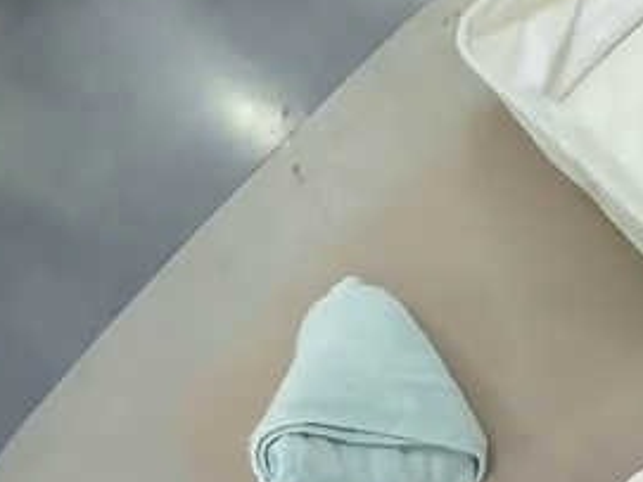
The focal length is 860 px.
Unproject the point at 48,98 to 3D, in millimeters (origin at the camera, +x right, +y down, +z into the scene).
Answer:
(-942, -506, 2857)

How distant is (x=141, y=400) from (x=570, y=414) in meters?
1.66

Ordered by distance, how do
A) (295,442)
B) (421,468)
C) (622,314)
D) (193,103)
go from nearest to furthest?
(295,442) < (421,468) < (622,314) < (193,103)

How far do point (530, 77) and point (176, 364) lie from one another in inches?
62.38

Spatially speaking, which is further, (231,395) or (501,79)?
(231,395)

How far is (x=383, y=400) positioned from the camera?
47.6 cm

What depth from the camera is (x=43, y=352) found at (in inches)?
92.90

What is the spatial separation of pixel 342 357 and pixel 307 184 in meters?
1.48

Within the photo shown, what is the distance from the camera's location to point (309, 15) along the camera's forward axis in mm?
2201

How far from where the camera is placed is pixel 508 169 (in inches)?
24.25

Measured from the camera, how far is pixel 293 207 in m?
1.97

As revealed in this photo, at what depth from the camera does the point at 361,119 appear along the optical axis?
6.393 feet

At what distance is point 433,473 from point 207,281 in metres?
1.60

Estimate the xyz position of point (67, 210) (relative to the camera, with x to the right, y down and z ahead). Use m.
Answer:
(-0.768, -0.107, 2.533)

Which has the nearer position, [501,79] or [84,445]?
[501,79]

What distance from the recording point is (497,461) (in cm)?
53.9

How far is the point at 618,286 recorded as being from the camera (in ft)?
1.75

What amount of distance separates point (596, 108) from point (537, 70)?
0.176ft

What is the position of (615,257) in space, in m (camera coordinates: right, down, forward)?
(0.192, 0.008, 0.543)

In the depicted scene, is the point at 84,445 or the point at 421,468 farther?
the point at 84,445

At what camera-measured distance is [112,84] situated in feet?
8.65

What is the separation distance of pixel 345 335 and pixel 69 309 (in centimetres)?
194.4

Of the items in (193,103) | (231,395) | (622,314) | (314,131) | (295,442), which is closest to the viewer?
(295,442)
